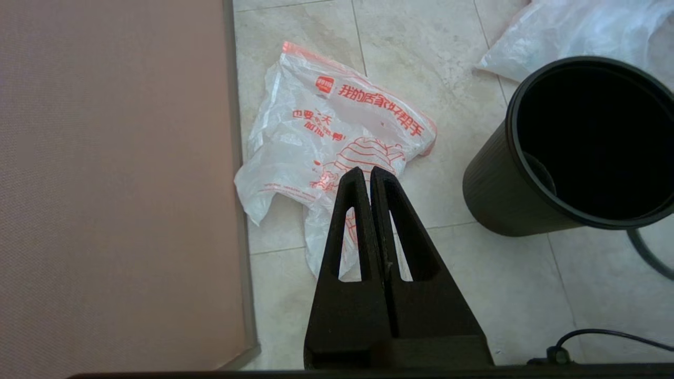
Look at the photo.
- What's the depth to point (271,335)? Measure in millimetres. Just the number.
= 651
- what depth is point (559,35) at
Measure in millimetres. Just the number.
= 709
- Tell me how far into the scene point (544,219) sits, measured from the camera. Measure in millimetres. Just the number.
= 480
